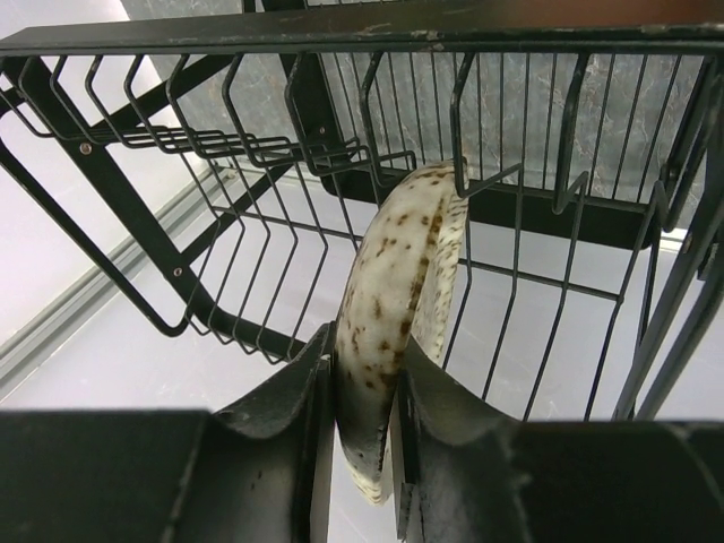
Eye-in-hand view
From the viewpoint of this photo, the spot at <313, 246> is 52.7 cm away.
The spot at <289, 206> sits 56.6 cm from the camera.
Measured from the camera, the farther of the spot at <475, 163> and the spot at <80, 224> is the spot at <80, 224>.
